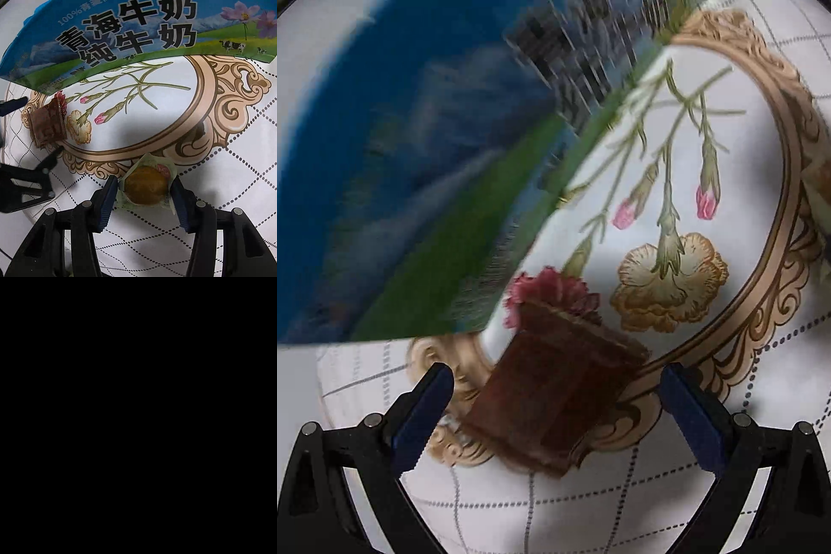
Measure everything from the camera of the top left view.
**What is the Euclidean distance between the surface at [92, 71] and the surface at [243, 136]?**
Roughly 18.6 cm.

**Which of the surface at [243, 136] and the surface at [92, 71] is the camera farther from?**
The surface at [92, 71].

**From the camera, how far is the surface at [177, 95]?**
Roughly 12.0 cm.

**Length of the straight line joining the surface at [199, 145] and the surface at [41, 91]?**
Roughly 23.0 cm.

